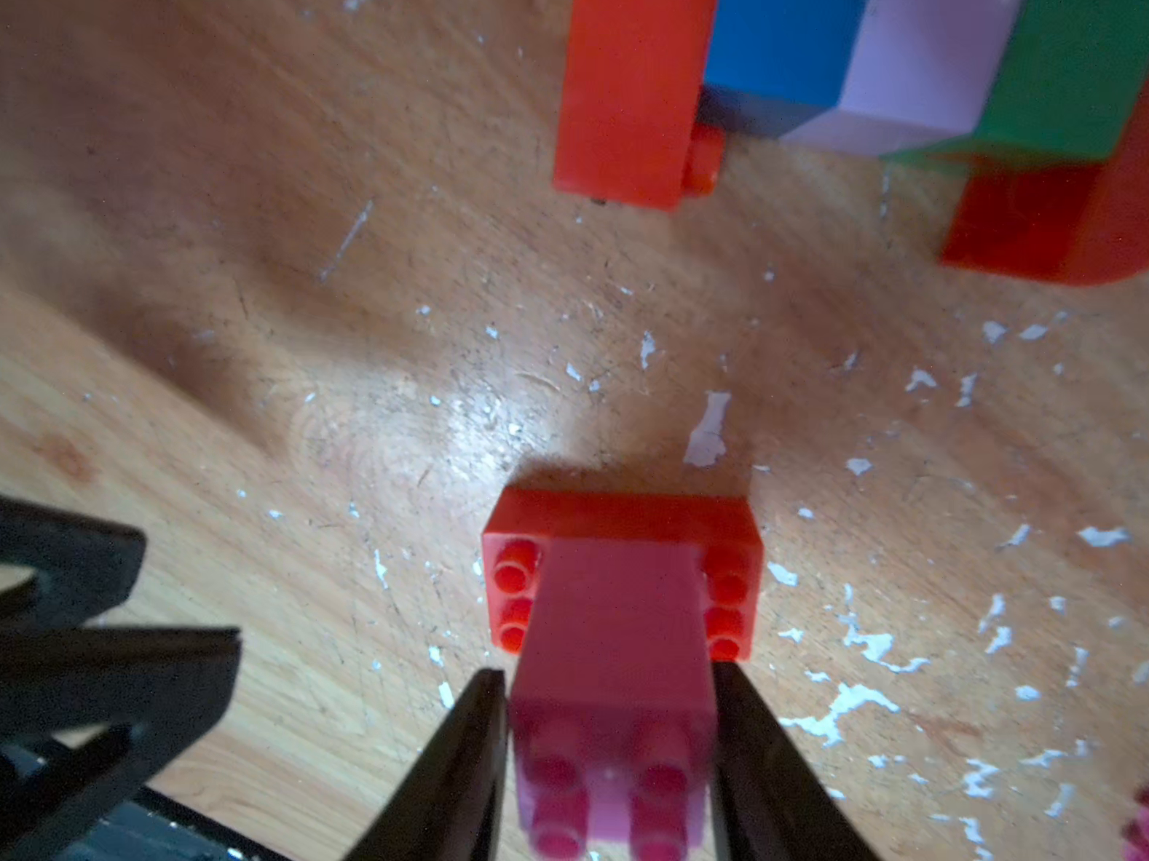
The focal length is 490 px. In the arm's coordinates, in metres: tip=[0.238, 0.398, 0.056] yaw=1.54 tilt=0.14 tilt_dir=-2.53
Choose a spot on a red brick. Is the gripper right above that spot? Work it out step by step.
Red brick: at (622, 515)
Going straight down, the gripper lands at: (609, 691)
Gap right in the picture ≈ 0.000 m
Gap up in the picture ≈ 0.018 m
Picture right, in the arm's axes = (cos(yaw), sin(yaw)) = (cos(1.54), sin(1.54)) = (0.031, 1.000)
Picture up, in the arm's axes = (-sin(yaw), cos(yaw)) = (-1.000, 0.031)
Move = gap right * picture right + gap up * picture up = 0.000 * (0.031, 1.000) + 0.018 * (-1.000, 0.031) = (-0.018, 0.001) m
New position = tip + move = (0.238, 0.398) + (-0.018, 0.001) = (0.220, 0.399) m
Length of the move = sqrt((-0.018)^2 + 0.001^2) = 0.018 m
Lined up (within 0.02 m)? 0.018 < 0.02, so yes
